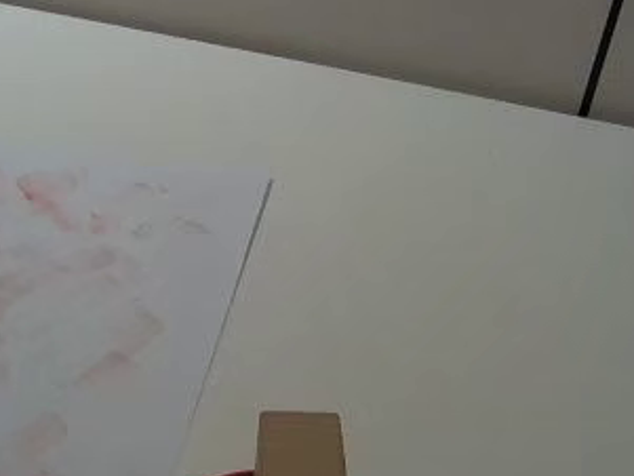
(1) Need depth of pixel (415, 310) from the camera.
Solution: ~11.0 inches
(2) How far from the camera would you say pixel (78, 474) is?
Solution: ~8.2 inches
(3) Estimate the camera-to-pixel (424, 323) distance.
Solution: ~10.8 inches
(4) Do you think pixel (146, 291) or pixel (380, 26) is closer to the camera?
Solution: pixel (146, 291)
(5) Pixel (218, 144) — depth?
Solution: ~14.3 inches
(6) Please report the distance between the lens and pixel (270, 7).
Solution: ~18.4 inches
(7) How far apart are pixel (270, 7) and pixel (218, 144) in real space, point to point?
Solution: ~5.3 inches
